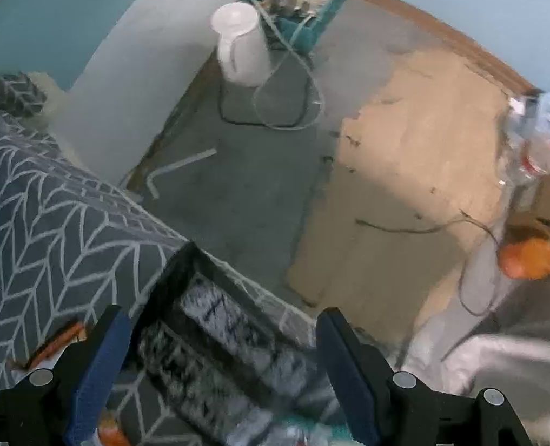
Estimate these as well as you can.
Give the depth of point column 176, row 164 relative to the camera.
92.1 centimeters

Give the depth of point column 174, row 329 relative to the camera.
16.3 centimeters

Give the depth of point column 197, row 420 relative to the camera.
15.0 centimeters

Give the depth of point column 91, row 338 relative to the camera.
8.2 centimeters

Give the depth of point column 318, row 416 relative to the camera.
17.0 centimeters

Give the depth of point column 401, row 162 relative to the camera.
87.1 centimeters

